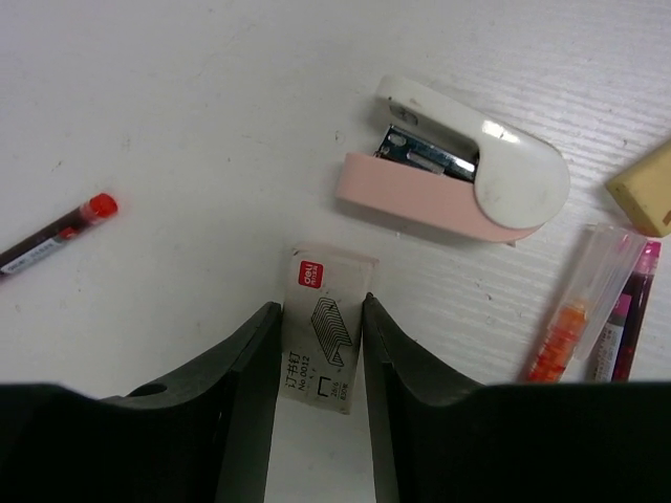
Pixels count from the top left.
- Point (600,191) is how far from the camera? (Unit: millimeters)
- 138 mm
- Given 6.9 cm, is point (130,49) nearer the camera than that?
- No
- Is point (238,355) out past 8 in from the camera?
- No
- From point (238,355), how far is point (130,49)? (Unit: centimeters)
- 14.1 cm
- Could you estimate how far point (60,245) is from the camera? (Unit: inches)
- 6.8 in
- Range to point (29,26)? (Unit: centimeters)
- 17.3 cm
